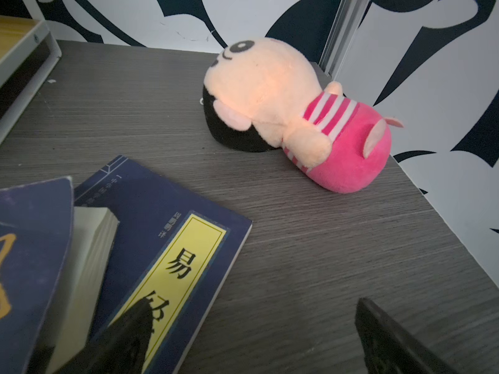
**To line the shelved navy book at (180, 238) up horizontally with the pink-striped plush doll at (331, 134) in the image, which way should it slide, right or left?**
right

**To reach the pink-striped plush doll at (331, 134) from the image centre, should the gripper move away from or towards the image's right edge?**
towards

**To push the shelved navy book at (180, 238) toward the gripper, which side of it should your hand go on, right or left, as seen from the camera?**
left

